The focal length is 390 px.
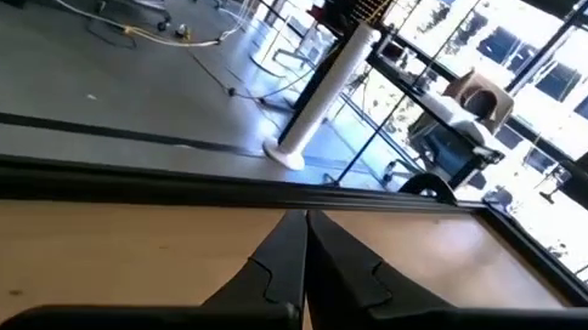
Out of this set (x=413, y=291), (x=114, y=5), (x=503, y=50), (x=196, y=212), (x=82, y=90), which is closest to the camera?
(x=413, y=291)

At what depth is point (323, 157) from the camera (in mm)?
2956

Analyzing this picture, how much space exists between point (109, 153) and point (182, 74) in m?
1.19

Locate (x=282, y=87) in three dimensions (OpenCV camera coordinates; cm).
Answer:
(-11.4, -71.3, 363.4)

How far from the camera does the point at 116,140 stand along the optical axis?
1.75 m

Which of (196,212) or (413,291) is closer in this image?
(413,291)

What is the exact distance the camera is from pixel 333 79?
2.34m

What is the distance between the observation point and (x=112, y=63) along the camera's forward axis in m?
2.27

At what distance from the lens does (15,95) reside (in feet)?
5.27

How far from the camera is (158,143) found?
1920 millimetres

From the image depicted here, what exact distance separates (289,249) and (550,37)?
3836 mm

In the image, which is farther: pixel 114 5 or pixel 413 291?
pixel 114 5

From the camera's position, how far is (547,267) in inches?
27.17

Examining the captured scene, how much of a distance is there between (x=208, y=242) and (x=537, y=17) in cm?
377.1

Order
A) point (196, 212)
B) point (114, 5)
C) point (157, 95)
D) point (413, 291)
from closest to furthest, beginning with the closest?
point (413, 291) < point (196, 212) < point (157, 95) < point (114, 5)

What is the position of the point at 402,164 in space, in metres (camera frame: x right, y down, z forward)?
(0.921, -0.006, 3.423)

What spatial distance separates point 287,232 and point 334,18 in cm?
259.9

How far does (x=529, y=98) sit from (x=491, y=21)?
746mm

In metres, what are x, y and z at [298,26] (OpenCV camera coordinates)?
(0.038, -1.487, 4.191)

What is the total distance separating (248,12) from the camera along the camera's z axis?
14.908 ft

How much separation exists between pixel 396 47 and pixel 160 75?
1562mm

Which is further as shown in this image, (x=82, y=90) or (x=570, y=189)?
(x=82, y=90)

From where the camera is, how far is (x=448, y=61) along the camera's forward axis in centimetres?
362.7
